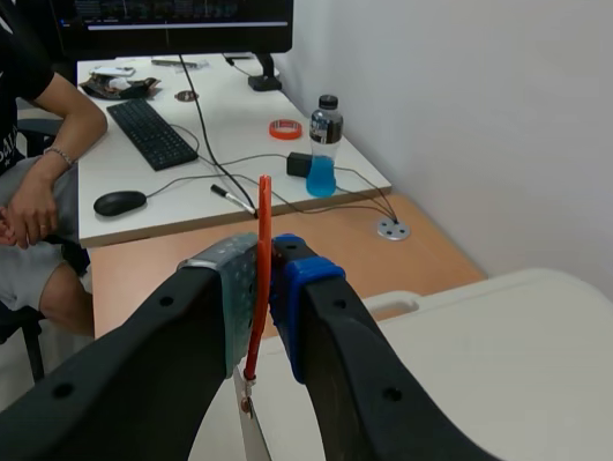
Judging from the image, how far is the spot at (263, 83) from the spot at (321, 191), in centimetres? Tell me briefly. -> Straight line: 64cm.
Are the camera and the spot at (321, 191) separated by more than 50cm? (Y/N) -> Y.
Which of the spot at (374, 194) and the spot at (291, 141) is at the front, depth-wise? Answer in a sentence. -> The spot at (374, 194) is nearer the lens.
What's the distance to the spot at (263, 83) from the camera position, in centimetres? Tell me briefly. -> Looks like 149cm.
